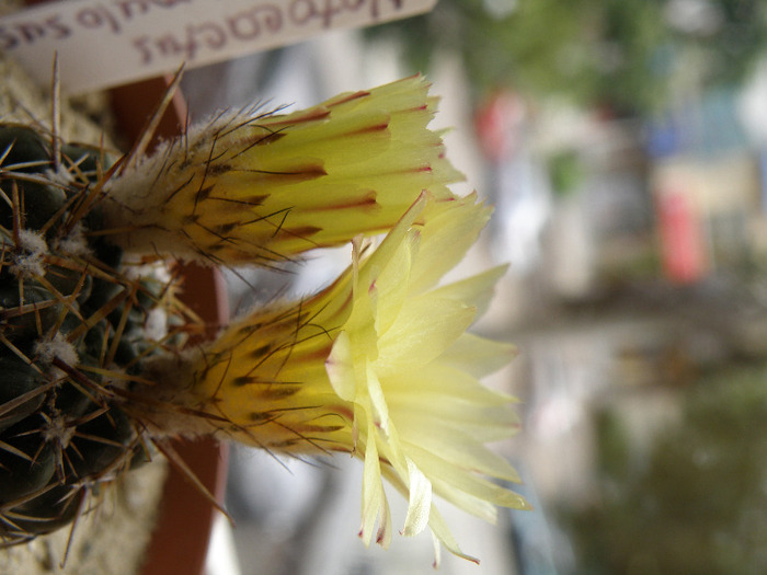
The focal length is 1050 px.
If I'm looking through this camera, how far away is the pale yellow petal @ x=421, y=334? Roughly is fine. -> 12cm.
